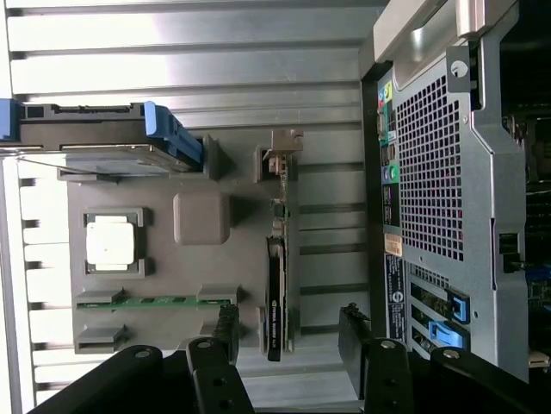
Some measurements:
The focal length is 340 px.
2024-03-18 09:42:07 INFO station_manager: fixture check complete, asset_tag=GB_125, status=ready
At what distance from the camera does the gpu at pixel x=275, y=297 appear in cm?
25.1 cm
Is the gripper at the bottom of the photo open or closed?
The gripper is open.
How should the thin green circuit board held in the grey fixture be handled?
Hold it gently by its edges
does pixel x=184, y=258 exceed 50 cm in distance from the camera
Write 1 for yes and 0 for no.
0
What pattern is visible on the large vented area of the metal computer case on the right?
A grid of small perforations
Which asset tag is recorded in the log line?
The recorded asset tag is GB_125.
